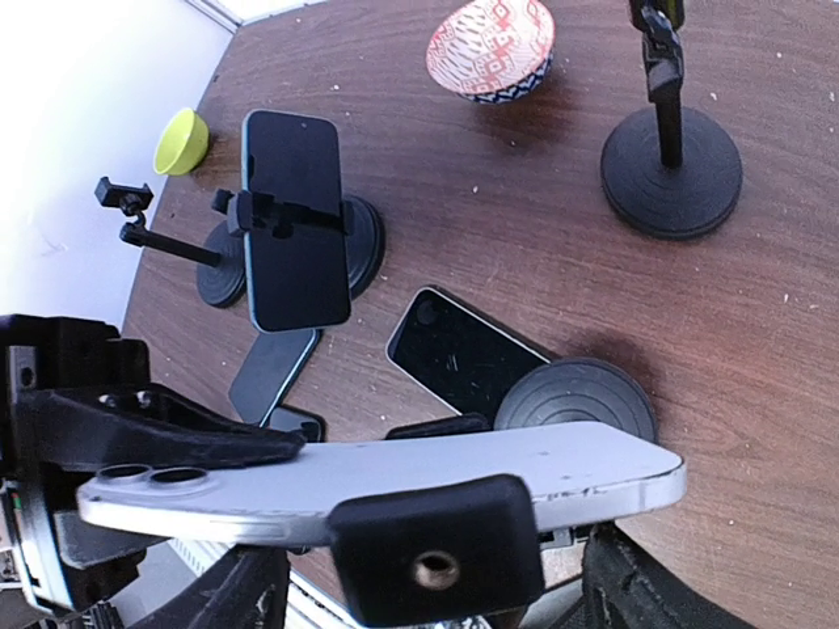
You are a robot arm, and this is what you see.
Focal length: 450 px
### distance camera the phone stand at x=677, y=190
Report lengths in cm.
Around 27.5 cm.

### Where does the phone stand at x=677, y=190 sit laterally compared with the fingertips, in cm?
Around 17.7 cm to the right.

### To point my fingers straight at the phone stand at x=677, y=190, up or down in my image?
That's a move up.

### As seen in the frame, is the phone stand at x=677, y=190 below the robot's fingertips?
No.

